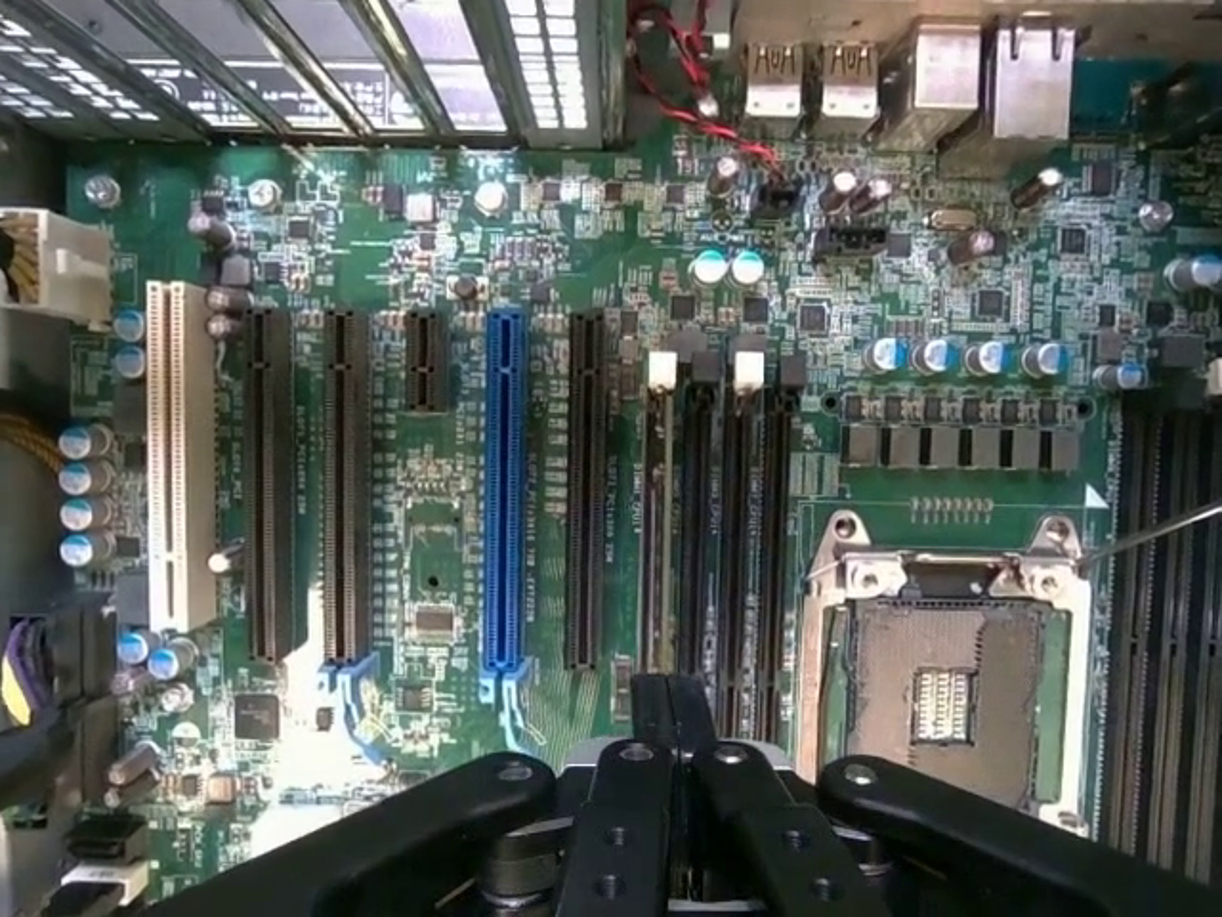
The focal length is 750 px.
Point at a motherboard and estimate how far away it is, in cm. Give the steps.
Location: (478, 438)
Endpoints: (65, 517), (1118, 445)
Apparent span = sqrt((1118 - 65)**2 + (517 - 445)**2) = 1055 px
Physical span ~ 27.2 cm
Depth = focal length * physical span / apparent span = 750 * 27.2 / 1055 = 19.3 cm
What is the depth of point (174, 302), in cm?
17.9
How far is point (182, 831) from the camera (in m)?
0.201
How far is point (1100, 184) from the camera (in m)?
0.191
